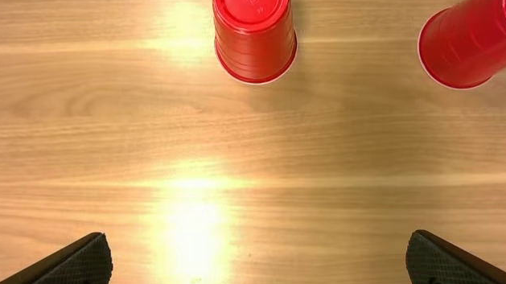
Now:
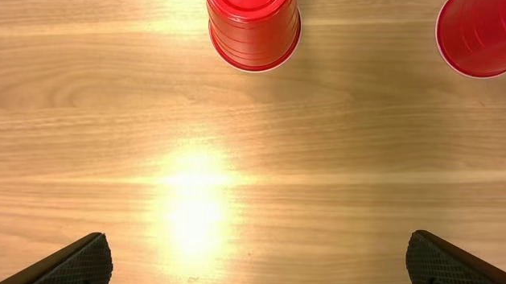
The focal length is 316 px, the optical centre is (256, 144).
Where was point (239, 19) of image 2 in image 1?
[242, 31]
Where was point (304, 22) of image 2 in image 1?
[300, 40]
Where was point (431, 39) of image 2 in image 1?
[414, 55]
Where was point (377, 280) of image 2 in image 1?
[374, 281]
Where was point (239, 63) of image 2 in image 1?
[241, 75]
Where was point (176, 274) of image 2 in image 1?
[179, 276]
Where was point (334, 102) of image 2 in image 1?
[328, 111]
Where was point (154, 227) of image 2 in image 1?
[159, 229]
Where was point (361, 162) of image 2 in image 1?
[355, 167]
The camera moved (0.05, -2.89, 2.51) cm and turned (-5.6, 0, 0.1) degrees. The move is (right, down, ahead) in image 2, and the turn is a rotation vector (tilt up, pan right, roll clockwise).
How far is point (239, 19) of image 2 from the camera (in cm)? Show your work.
Same point in image 1: (242, 31)
Lens distortion: small
Without the rotation = (242, 31) rotated by (5.6, 0, -0.1) degrees = (241, -5)
Shift in y = -5 - 19 = -24 px
Pixels from centre = -5 - 144 = -149 px
Depth = (focal length * move down - pixels from centre * move ahead) / shift = (316 * (-2.89) - (-149) * 2.51) / (-24) = (-913.24 - (-373.99)) / (-24) = -539.25 / (-24) = 22.5 cm
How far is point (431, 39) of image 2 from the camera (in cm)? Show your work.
Same point in image 1: (414, 55)
Lens distortion: small
Without the rotation = (414, 55) rotated by (5.6, 0, -0.1) degrees = (419, 20)
Shift in y = 20 - 39 = -19 px
Pixels from centre = 20 - 144 = -124 px
Depth = (focal length * move down - pixels from centre * move ahead) / shift = (316 * (-2.89) - (-124) * 2.51) / (-19) = (-913.24 - (-311.24)) / (-19) = -602 / (-19) = 31.7 cm
